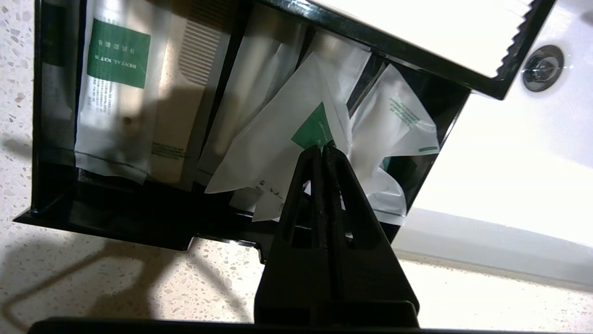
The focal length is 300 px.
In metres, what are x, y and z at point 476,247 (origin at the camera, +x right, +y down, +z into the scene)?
(0.179, 0.074, 0.297)

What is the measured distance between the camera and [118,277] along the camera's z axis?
22.7 centimetres

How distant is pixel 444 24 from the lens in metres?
0.14

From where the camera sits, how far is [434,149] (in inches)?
6.68

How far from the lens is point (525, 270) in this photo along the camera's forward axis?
1.036 feet

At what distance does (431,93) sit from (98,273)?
0.27m

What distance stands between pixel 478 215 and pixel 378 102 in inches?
7.23

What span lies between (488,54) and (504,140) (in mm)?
194

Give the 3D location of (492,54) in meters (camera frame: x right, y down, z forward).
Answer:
(0.096, -0.058, 0.146)

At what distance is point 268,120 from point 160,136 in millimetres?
71

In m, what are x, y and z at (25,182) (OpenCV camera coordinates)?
(-0.173, 0.006, 0.191)

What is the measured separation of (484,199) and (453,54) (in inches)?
7.80

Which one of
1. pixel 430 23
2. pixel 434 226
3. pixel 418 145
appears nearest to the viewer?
pixel 430 23

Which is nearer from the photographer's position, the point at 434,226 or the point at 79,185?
the point at 79,185

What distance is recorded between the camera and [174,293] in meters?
0.24

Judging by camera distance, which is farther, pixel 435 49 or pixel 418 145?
pixel 418 145

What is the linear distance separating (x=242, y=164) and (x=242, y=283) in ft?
0.42

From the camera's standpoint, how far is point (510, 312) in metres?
0.32

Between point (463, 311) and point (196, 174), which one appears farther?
point (463, 311)

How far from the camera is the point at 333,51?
0.569 feet

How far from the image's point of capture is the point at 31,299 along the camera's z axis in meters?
0.22

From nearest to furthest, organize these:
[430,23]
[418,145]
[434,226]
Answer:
[430,23] → [418,145] → [434,226]

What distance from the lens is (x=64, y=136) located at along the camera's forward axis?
0.543 ft
